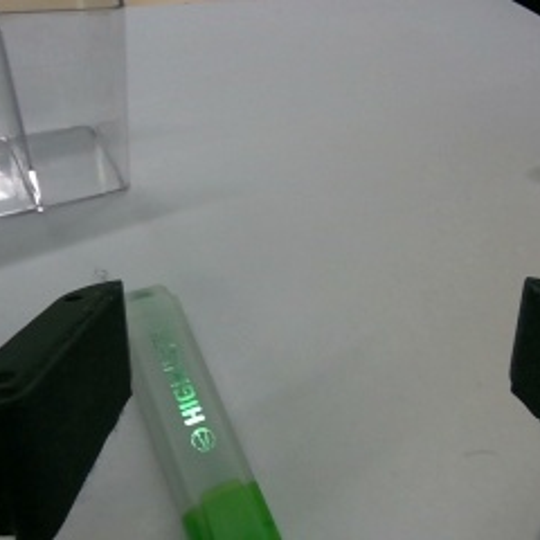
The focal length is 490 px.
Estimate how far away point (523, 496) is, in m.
0.174
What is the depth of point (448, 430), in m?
0.185
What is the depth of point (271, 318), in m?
0.204
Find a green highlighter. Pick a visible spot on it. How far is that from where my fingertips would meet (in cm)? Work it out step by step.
Where the fingertips would meet: at (325, 302), depth ≈ 11.4 cm
Green highlighter: at (214, 489), depth ≈ 14.3 cm
Ahead = object depth − fingertip depth = 14.3 − 11.4 = 2.9 cm
Right of the fingertips ≈ -3.0 cm
Down from the fingertips ≈ 5.7 cm
Straight-line distance = √(ahead² + right² + down²) = √(2.9² + (-3.0)² + 5.7²) = 7.1 cm
